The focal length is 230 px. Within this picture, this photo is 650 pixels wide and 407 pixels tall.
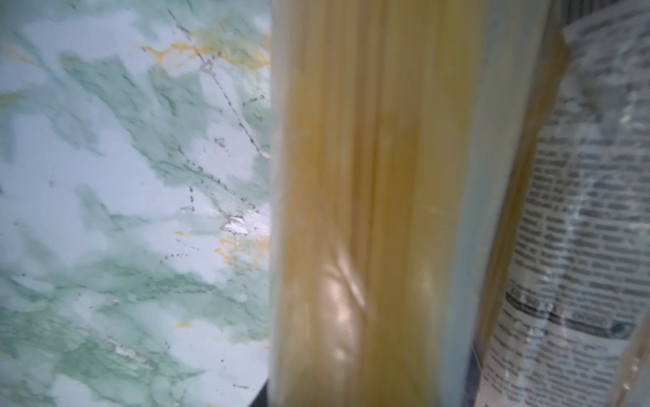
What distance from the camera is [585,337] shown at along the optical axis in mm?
77

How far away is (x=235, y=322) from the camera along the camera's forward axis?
0.122m

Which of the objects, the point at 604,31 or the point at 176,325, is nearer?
the point at 604,31

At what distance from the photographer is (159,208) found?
10.9cm

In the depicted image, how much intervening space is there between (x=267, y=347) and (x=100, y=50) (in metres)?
0.150

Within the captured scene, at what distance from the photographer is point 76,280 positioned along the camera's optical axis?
12.0cm

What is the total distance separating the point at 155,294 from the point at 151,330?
0.075 feet

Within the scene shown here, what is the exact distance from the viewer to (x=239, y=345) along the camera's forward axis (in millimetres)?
125

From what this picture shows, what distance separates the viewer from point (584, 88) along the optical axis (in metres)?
0.067

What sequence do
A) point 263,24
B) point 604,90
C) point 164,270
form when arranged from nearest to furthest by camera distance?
point 604,90, point 263,24, point 164,270

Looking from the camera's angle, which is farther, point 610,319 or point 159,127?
point 159,127

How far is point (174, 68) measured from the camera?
0.095 meters

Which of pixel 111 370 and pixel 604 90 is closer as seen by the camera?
pixel 604 90

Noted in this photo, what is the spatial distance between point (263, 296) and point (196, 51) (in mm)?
109

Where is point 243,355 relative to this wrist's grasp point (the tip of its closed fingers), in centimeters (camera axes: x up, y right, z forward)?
(-3.2, -5.5, 3.2)

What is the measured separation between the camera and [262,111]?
97 mm

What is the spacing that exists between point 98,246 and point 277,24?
13.4 cm

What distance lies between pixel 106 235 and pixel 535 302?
19.2cm

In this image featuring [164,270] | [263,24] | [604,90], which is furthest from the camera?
[164,270]

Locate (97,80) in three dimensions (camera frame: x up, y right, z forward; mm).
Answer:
(47, -106, 98)

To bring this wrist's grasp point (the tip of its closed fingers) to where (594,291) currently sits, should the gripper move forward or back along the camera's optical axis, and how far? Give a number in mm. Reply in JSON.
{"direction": "back", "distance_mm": 21}

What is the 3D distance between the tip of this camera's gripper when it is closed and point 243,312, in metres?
0.058

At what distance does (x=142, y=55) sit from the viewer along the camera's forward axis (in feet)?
0.310

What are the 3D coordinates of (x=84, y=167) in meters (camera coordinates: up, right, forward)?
(0.013, -0.122, 0.106)

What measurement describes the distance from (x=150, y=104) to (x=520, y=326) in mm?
174

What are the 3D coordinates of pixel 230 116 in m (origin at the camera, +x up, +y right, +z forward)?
(0.033, -0.049, 0.098)

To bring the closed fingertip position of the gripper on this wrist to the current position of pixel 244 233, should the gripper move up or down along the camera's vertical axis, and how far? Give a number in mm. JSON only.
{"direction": "up", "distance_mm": 34}
